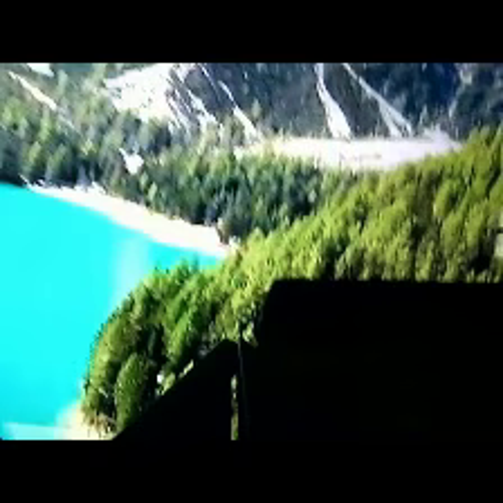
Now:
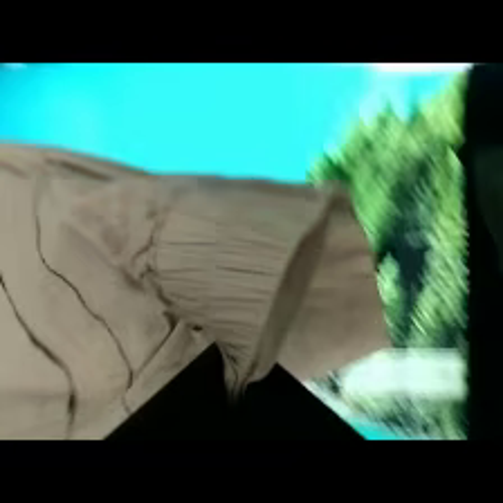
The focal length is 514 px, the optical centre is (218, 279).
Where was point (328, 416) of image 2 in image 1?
on the gripper
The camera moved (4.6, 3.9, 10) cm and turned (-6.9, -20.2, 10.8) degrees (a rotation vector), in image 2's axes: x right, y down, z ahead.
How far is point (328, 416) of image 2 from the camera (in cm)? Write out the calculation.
Same point in image 1: it moves with the camera, so can't triangulate
Estimated depth ~ 11.1 cm
